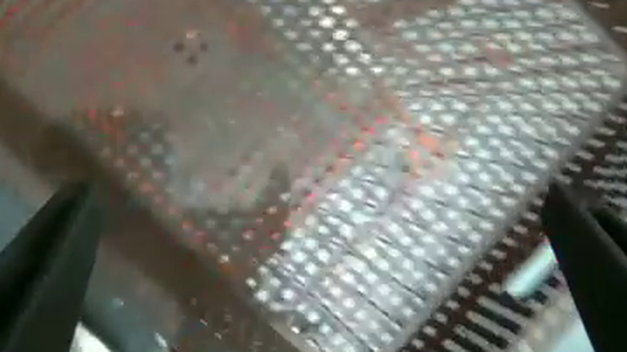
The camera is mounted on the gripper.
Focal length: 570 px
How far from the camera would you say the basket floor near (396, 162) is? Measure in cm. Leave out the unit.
38.5
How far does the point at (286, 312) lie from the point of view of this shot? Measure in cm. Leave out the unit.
36.7
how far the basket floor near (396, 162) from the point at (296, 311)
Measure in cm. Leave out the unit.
11.7
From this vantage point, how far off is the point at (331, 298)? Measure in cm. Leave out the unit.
37.3
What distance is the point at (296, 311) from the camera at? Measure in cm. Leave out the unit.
36.9
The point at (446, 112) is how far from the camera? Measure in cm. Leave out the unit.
39.4
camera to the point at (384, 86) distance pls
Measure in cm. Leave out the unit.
38.7
